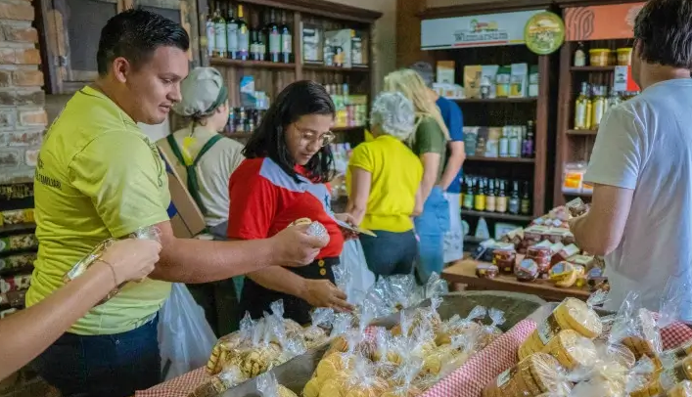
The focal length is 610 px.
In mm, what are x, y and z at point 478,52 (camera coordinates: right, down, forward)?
(1209, -1337, 5539)

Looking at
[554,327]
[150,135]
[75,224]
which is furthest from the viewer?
[150,135]

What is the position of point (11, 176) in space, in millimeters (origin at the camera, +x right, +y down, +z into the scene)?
(-1454, -95, 2664)

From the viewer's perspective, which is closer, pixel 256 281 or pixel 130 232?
pixel 130 232

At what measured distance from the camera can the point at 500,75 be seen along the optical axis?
5.07 meters

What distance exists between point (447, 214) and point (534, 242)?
3.61 ft

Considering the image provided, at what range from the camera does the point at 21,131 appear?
268 centimetres

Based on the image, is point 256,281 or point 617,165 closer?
point 617,165

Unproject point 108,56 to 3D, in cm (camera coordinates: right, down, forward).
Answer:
(-58, -35, 150)

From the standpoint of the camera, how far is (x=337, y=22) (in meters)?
5.30

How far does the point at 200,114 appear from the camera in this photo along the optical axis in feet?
9.58

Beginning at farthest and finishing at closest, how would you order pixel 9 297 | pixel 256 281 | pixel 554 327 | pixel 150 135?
pixel 150 135 → pixel 9 297 → pixel 256 281 → pixel 554 327

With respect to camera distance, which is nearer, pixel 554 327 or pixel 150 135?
pixel 554 327

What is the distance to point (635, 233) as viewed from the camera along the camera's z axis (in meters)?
1.64

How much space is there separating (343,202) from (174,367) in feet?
8.97

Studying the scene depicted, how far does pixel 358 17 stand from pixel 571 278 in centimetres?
327

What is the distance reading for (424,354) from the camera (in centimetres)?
127

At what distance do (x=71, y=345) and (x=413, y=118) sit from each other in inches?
90.9

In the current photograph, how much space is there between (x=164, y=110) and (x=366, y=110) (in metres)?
3.96

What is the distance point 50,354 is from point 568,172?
13.7 feet

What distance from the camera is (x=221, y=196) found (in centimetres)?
298

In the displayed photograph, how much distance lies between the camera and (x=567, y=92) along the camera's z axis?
4.69 m

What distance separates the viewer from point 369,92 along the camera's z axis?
214 inches
